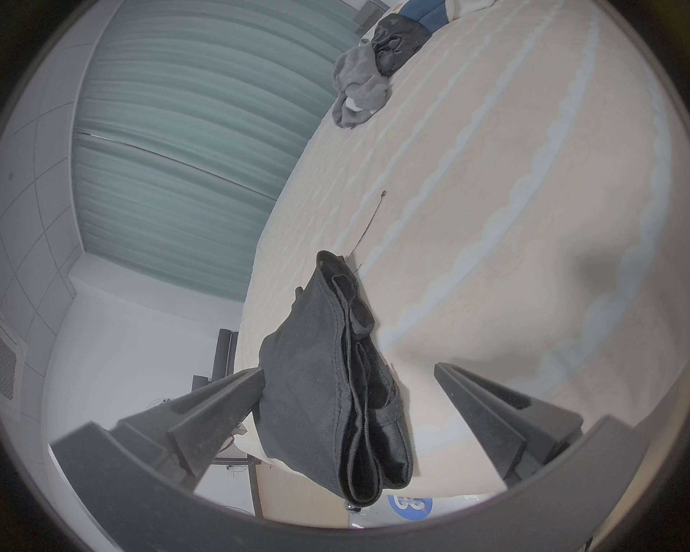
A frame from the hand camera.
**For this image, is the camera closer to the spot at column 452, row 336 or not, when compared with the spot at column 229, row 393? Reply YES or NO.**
NO

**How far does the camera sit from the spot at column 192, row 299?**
about 198.8 cm

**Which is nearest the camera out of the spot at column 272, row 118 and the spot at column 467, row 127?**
the spot at column 467, row 127

